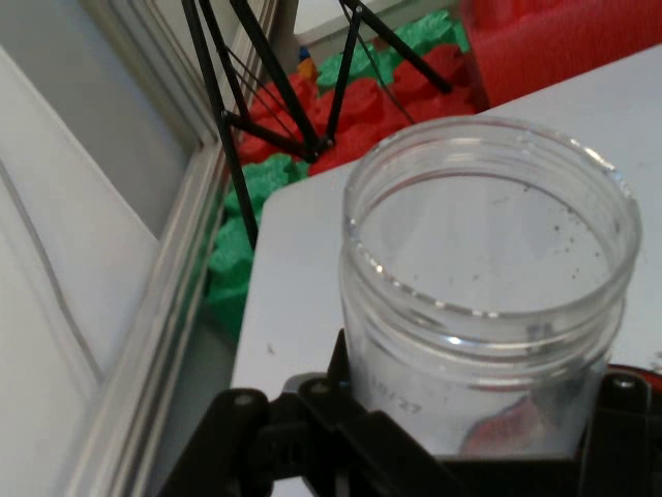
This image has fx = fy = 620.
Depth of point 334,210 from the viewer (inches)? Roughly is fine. 30 inches
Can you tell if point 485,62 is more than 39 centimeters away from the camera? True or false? true
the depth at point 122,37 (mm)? 1010 millimeters
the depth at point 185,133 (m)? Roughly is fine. 1.13 meters
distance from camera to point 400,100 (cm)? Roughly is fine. 104 centimeters
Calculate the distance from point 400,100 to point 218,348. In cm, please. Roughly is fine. 51 centimeters
